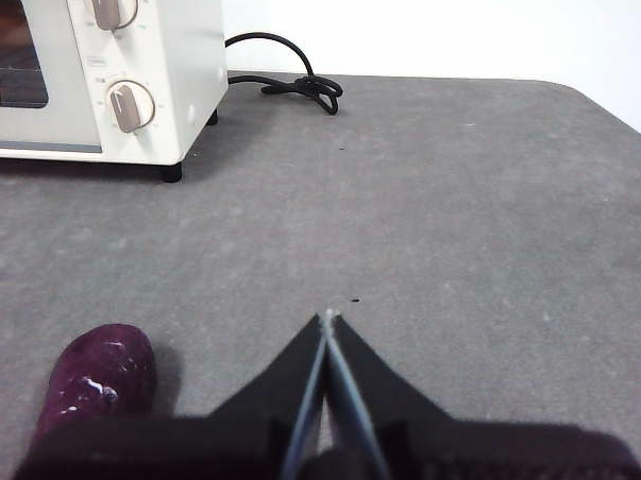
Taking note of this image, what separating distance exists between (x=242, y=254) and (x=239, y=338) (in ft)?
0.274

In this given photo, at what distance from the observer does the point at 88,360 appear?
217 mm

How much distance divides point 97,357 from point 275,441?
0.605 ft

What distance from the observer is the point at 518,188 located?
17.85 inches

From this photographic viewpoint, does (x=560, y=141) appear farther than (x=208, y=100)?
Yes

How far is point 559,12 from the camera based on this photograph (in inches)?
26.60

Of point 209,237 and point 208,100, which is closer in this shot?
point 209,237

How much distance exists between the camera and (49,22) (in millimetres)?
346

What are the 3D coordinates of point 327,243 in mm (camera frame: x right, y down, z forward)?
(6, 3, 371)

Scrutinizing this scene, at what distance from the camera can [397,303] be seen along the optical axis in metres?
0.317

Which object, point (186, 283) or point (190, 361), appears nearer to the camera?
point (190, 361)

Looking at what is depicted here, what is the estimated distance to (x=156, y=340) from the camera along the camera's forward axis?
0.931 ft

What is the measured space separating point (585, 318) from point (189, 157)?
374 mm

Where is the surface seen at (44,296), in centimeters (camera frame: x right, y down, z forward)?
(-17.6, 3.6, 31.1)

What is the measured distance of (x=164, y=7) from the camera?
1.160 feet

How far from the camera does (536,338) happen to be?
0.966ft

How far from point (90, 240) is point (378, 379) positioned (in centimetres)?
32.8

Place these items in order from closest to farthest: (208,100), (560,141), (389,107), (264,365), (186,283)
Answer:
(264,365) → (186,283) → (208,100) → (560,141) → (389,107)

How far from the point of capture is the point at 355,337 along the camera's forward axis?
113 millimetres

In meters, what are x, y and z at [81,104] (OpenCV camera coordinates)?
(-0.187, -0.106, 0.380)

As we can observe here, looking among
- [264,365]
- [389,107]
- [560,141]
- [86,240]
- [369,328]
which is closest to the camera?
[264,365]

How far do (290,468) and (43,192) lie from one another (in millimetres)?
419

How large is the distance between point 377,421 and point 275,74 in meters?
0.722
